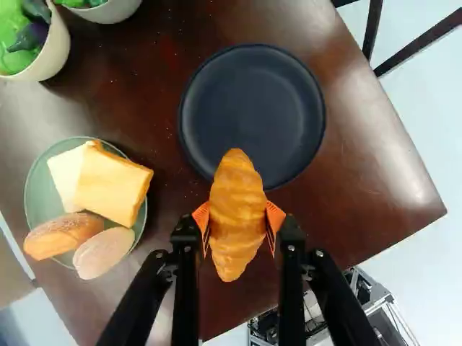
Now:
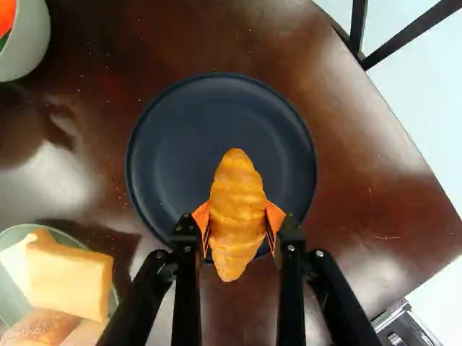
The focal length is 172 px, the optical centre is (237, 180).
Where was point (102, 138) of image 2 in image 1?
[163, 82]
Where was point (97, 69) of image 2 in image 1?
[170, 31]
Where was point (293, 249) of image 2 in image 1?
on the gripper
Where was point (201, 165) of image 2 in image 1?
[235, 112]
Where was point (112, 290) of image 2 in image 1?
[145, 202]
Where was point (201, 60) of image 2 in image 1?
[249, 36]
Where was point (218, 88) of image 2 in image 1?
[259, 55]
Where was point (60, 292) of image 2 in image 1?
[102, 193]
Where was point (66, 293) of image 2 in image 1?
[107, 195]
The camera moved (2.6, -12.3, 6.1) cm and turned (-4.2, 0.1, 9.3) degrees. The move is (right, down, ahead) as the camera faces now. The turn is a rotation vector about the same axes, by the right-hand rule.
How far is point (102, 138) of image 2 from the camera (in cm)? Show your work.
Same point in image 1: (163, 82)
Lens distortion: small
Without the rotation = (163, 82) rotated by (4.2, -0.1, -9.3) degrees = (143, 79)
Disparity in y = 79 − 138 = -59 px
Pixels from centre = 79 − 180 = -101 px
Depth = (focal length × move down − pixels from centre × move ahead) ÷ disparity = (172 × (-12.3) − (-101) × 6.1) ÷ (-59) = (-2115.6 − (-616.1)) ÷ (-59) = -1499.5 ÷ (-59) = 25.4 cm
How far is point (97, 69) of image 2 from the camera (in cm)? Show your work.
Same point in image 1: (170, 31)
Lens distortion: small
Without the rotation = (170, 31) rotated by (4.2, -0.1, -9.3) degrees = (139, 21)
Disparity in y = 21 − 69 = -48 px
Pixels from centre = 21 − 180 = -159 px
Depth = (focal length × move down − pixels from centre × move ahead) ÷ disparity = (172 × (-12.3) − (-159) × 6.1) ÷ (-48) = (-2115.6 − (-969.9)) ÷ (-48) = -1145.7 ÷ (-48) = 23.9 cm
